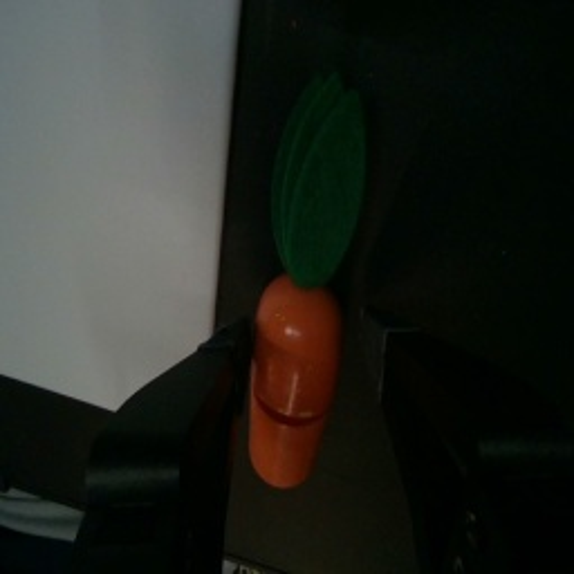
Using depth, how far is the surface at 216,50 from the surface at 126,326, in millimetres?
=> I get 107 millimetres.
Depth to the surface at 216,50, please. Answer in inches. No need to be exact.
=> It's 5 inches away.
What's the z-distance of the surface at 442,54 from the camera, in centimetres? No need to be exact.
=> Its depth is about 10 centimetres.
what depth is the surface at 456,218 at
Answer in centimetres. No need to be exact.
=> I'd say 12 centimetres.
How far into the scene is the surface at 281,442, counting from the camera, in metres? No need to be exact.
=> It's about 0.13 metres away.
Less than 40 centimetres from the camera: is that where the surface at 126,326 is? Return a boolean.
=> true
